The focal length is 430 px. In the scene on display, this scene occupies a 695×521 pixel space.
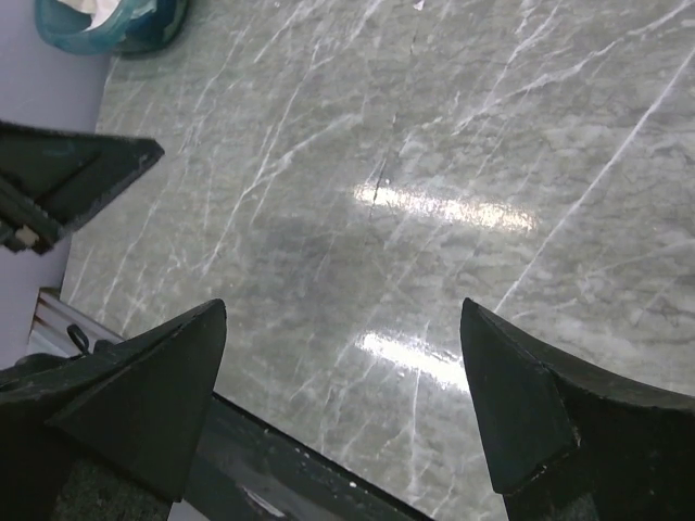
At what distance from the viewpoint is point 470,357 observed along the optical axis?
0.134 meters

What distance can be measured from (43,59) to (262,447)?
620mm

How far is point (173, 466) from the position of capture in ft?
0.355

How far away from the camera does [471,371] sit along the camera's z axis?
0.133m

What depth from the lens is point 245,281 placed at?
454 millimetres

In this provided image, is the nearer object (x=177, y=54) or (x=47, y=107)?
(x=177, y=54)

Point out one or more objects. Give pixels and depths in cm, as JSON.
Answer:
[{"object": "basket", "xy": [109, 27], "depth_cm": 48.2}]

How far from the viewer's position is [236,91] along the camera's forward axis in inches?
19.17

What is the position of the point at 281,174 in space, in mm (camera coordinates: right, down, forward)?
(-77, -87, 441)

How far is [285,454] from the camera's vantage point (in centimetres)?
40.6

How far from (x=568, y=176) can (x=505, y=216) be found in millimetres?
51

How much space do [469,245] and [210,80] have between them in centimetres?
38.0

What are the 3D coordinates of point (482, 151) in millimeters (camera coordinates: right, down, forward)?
(100, -84, 337)

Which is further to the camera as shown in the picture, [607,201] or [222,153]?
[222,153]

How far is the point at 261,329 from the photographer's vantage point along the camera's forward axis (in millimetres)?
438

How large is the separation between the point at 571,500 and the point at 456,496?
11.39 inches

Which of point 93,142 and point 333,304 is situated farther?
point 333,304

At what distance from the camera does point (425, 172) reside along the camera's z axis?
36.0 cm
